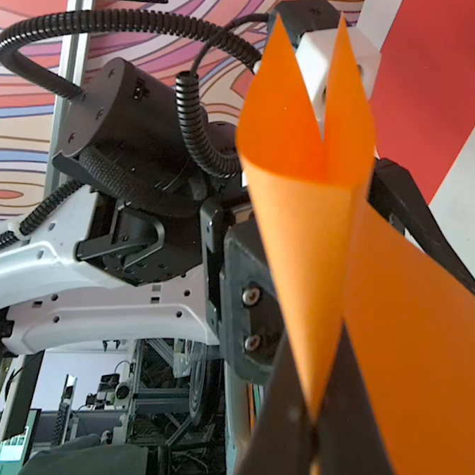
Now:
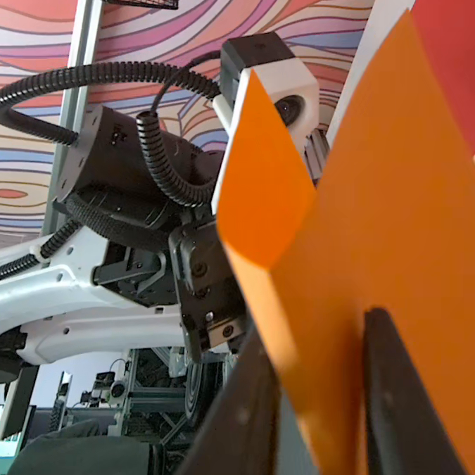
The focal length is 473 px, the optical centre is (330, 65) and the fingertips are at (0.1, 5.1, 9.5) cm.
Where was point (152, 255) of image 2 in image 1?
[144, 224]
